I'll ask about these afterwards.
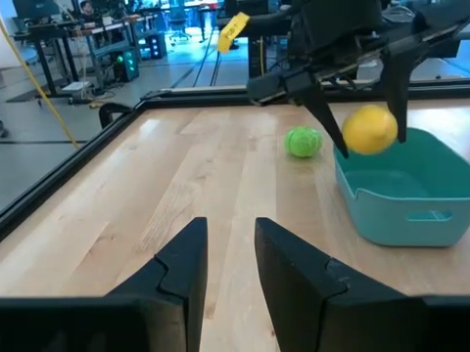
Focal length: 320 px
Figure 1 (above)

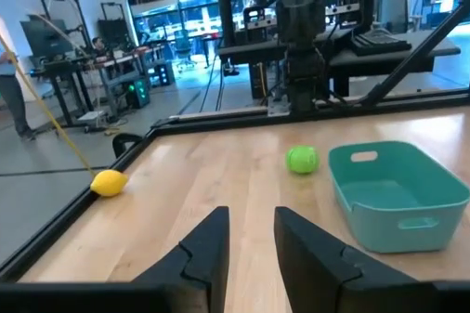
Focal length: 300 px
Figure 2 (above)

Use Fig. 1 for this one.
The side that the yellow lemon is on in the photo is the right.
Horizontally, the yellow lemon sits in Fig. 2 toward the left.
